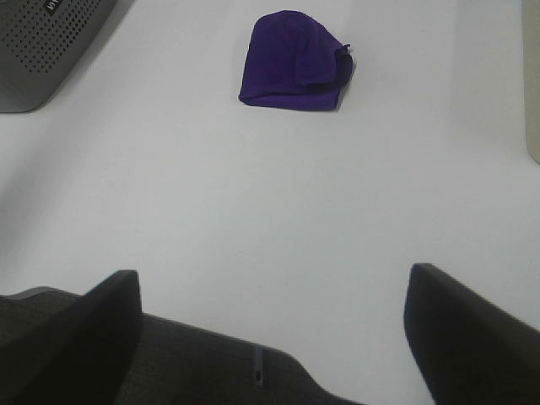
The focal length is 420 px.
What's the distance to the spot at pixel x=118, y=151 from the camera position (inches)?

24.1 in.

Pick the nearer of the spot at pixel x=106, y=112 and the spot at pixel x=271, y=154.

The spot at pixel x=271, y=154.

How far is the spot at pixel x=148, y=226 from me, looking through this camera (inches)?

21.0 in.

So how far away from us is the spot at pixel x=31, y=19 in this picture (inches)?

25.3 in.

I want to know how far the spot at pixel x=118, y=151 is from the spot at pixel x=223, y=83. I need it in inches.

7.2 in.

